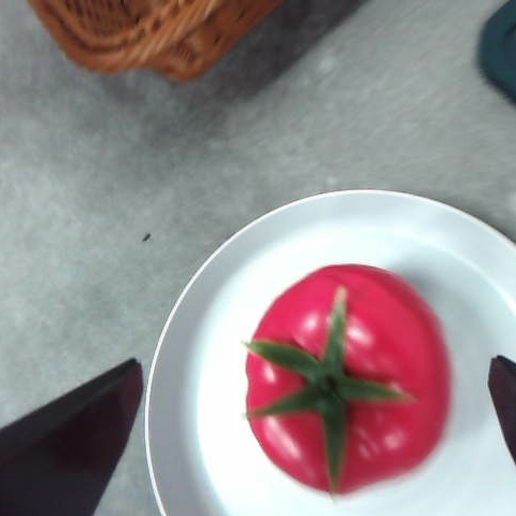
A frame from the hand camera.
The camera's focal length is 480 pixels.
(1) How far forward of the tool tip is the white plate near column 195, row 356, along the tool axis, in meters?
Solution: 0.093 m
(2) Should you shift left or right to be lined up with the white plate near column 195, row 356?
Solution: Left
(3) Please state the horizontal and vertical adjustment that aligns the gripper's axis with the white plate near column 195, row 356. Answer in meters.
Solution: Left 0.058 m, down 0.055 m
